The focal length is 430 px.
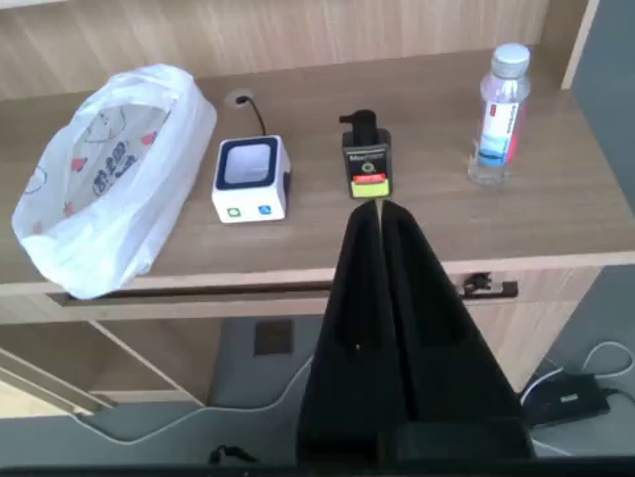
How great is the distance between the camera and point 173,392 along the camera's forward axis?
3.444 feet

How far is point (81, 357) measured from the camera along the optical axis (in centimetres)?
107.3

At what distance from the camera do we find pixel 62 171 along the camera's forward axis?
59.4 centimetres

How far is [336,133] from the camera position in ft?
2.19

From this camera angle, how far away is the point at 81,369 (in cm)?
105.6

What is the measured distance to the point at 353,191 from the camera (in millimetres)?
572

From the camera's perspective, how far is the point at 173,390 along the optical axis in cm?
105.1
